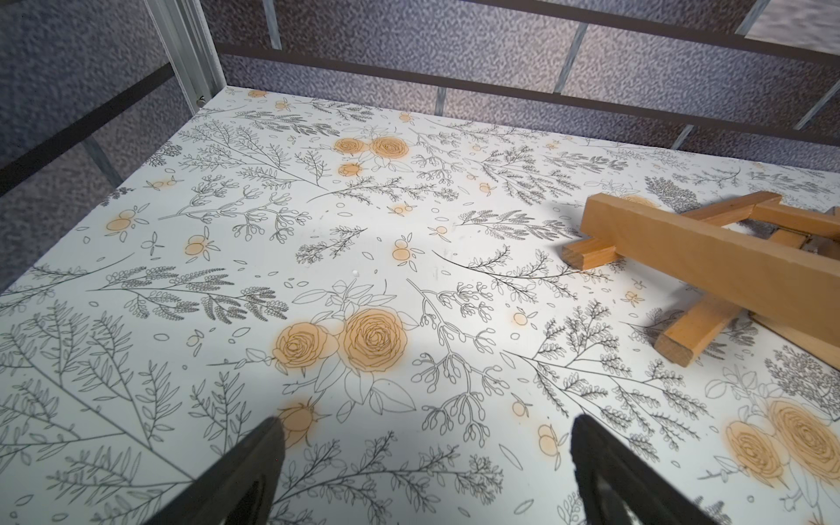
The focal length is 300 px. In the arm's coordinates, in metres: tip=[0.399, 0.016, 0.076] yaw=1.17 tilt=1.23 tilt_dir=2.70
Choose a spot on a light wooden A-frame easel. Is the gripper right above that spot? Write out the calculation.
Light wooden A-frame easel: pixel (754, 274)
Going straight down, the gripper lands at: (410, 468)
Error right in the image ≈ 0.192 m
Error up in the image ≈ 0.081 m
Image right, in the arm's axes = (cos(yaw), sin(yaw)) = (cos(1.17), sin(1.17)) = (0.390, 0.921)
Image up, in the arm's axes = (-sin(yaw), cos(yaw)) = (-0.921, 0.390)
Move = error right · image right + error up · image up = 0.192 · (0.390, 0.921) + 0.081 · (-0.921, 0.390) = (0.000, 0.208) m
Target = tip + move = (0.399, 0.016) + (0.000, 0.208) = (0.399, 0.224) m
Distance to move = √(0.000² + 0.208²) = 0.208 m
Lined up (within 0.02 m)? 0.208 ≥ 0.02, so no
